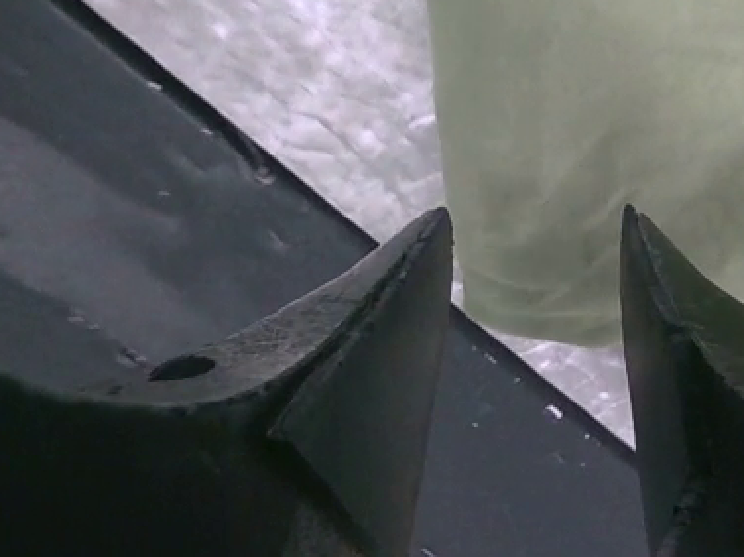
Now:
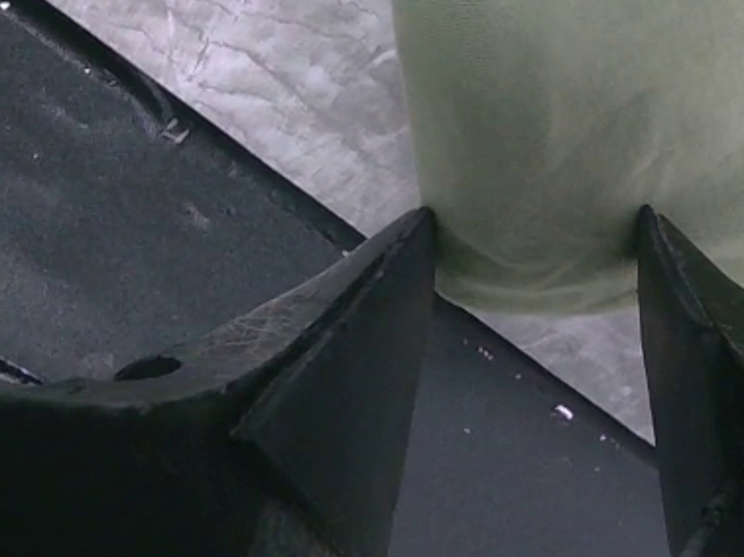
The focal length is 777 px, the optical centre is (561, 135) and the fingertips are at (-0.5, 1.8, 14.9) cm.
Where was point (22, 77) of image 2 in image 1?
[160, 135]
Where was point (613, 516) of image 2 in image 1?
[597, 509]
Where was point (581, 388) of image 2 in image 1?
[568, 392]
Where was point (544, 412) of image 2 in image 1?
[538, 411]
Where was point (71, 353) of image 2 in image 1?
[176, 345]
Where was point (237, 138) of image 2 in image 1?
[308, 182]
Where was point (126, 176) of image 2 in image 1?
[227, 209]
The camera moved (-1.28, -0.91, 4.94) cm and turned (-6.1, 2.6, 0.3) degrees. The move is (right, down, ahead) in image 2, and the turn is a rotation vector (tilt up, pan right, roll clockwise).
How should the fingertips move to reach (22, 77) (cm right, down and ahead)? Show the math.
In image 1: (160, 135)
Lens distortion: small
With the camera's turn undone = (160, 135) rotated by (6.1, -2.6, -0.3) degrees = (112, 53)
Disparity in x = 112 − 22 = 90 px
Pixels from centre = 112 − 561 = -449 px
Depth = (focal length × move right − pixels from centre × move ahead) ÷ disparity = (777 × (-1.28) − (-449) × 4.94) ÷ 90 = (-994.56 − (-2218.06)) ÷ 90 = 1223.5 ÷ 90 = 13.6 cm
Right of the camera ≈ -9.6 cm
Down from the camera ≈ -1.0 cm
From the fingertips = (right, down, depth) − fingertips = (-9.6, -1.0, 13.6) − (-0.5, 1.8, 14.9) = (-9.1, -2.8, -1.3) cm
Between the fingers? no
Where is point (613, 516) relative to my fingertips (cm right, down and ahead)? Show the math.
In image 1: (597, 509)
Lens distortion: small
With the camera's turn undone = (597, 509) rotated by (6.1, -2.6, -0.3) degrees = (563, 411)
Disparity in y = 411 − 516 = -105 px
Pixels from centre = 411 − 135 = 276 px
Depth = (focal length × move down − pixels from centre × move ahead) ÷ disparity = (777 × (-0.91) − 276 × 4.94) ÷ (-105) = (-707.07 − 1363.44) ÷ (-105) = -2070.51 ÷ (-105) = 19.7 cm
Right of the camera = (x − centre x) × depth ÷ focal length = (613 − 561) × 19.7 ÷ 777 = 1.3 cm
Down from the camera = (y − centre y) × depth ÷ focal length = (516 − 135) × 19.7 ÷ 777 = 9.7 cm
From the fingertips = (right, down, depth) − fingertips = (1.3, 9.7, 19.7) − (-0.5, 1.8, 14.9) = (1.8, 7.9, 4.8) cm
Between the fingers? no
